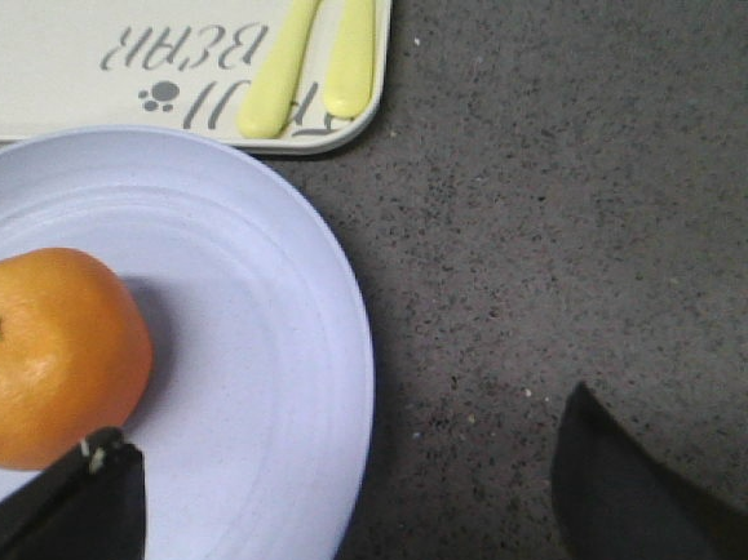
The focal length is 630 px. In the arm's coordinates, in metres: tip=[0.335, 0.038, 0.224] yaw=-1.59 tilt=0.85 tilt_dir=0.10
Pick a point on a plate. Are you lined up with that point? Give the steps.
Plate: pixel (249, 425)
Going straight down, the gripper lands at: (393, 541)
Offset right in the picture ≈ -0.049 m
Offset up in the picture ≈ 0.041 m
Picture right, in the arm's axes = (cos(yaw), sin(yaw)) = (cos(-1.59), sin(-1.59)) = (-0.019, -1.000)
Picture up, in the arm's axes = (-sin(yaw), cos(yaw)) = (1.000, -0.019)
Move = offset right · picture right + offset up · picture up = -0.049 · (-0.019, -1.000) + 0.041 · (1.000, -0.019) = (0.042, 0.048) m
Goal = tip + move = (0.335, 0.038) + (0.042, 0.048) = (0.377, 0.086) m
Length of the move = √(0.042² + 0.048²) = 0.064 m
Lined up (within 0.02 m)? 0.064 ≥ 0.02, so no
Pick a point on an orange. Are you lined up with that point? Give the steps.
Orange: pixel (38, 354)
Going straight down, the gripper lands at: (393, 541)
Offset right in the picture ≈ -0.098 m
Offset up in the picture ≈ 0.049 m
Picture right, in the arm's axes = (cos(yaw), sin(yaw)) = (cos(-1.59), sin(-1.59)) = (-0.019, -1.000)
Picture up, in the arm's axes = (-sin(yaw), cos(yaw)) = (1.000, -0.019)
Move = offset right · picture right + offset up · picture up = -0.098 · (-0.019, -1.000) + 0.049 · (1.000, -0.019) = (0.051, 0.097) m
Goal = tip + move = (0.335, 0.038) + (0.051, 0.097) = (0.386, 0.135) m
Length of the move = √(0.051² + 0.097²) = 0.110 m
Lined up (within 0.02 m)? 0.110 ≥ 0.02, so no
